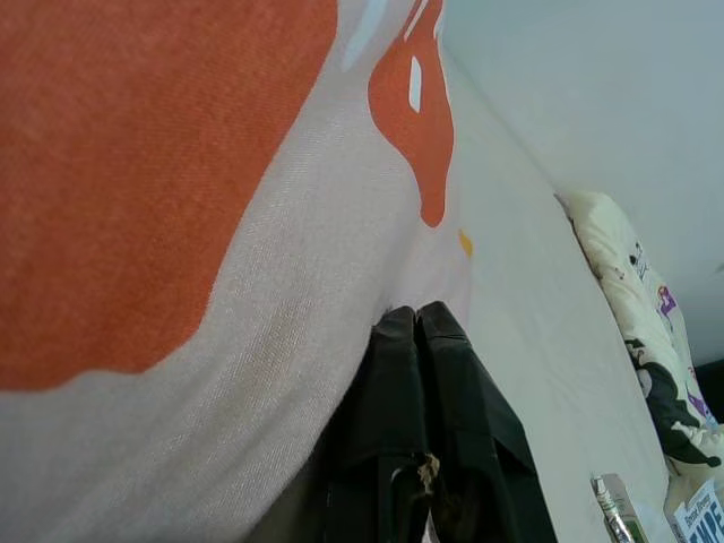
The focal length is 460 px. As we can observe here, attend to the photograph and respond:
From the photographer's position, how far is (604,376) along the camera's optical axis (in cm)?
64.1

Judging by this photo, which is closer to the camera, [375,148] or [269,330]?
[269,330]

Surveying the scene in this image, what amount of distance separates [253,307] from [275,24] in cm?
4.0

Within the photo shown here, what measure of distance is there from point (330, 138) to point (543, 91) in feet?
3.099

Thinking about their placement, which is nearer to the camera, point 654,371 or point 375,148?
point 375,148

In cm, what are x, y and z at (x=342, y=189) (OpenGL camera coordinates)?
(-0.3, 1.3, -8.2)

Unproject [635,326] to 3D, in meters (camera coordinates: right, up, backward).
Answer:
(0.502, -0.117, -0.833)

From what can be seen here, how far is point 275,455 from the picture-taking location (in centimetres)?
6.2

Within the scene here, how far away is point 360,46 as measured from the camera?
90 millimetres

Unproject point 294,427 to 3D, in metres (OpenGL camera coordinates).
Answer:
(-0.009, -0.023, -0.064)

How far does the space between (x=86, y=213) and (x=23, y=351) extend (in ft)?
0.059

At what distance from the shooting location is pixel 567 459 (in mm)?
423

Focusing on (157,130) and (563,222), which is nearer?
(157,130)

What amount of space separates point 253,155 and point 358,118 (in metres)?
0.034

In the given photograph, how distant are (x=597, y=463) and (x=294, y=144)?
20.81 inches

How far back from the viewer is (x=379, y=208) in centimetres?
9.3

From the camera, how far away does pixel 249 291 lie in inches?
2.47

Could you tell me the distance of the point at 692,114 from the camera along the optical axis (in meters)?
0.918

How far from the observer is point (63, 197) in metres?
0.055

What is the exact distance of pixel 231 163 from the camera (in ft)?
0.199

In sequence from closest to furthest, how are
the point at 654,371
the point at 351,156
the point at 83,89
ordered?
the point at 83,89 < the point at 351,156 < the point at 654,371

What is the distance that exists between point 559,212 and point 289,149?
971 millimetres

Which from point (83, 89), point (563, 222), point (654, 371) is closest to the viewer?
point (83, 89)
